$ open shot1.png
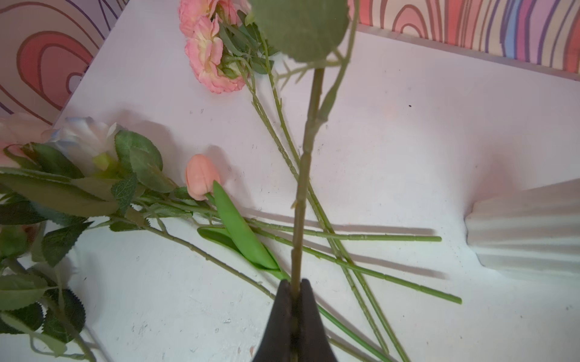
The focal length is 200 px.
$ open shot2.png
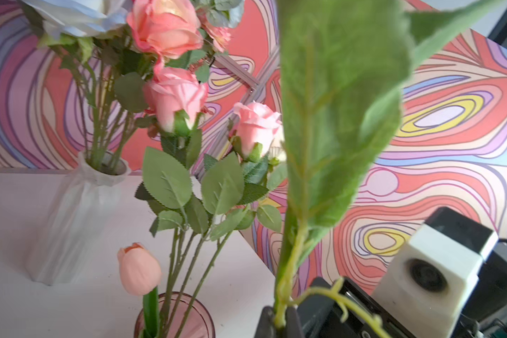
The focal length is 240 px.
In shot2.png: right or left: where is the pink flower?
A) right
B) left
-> B)
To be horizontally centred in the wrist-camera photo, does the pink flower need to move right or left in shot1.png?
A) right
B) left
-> A)
